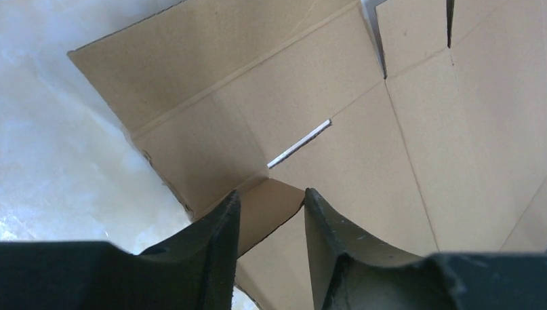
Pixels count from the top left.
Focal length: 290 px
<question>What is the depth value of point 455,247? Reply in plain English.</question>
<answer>From where the picture was taken, point 455,247 is about 318 millimetres away.</answer>
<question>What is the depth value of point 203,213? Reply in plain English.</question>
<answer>From where the picture was taken, point 203,213 is about 184 millimetres away.</answer>
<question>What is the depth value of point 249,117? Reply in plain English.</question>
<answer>From where the picture was taken, point 249,117 is about 185 millimetres away.</answer>
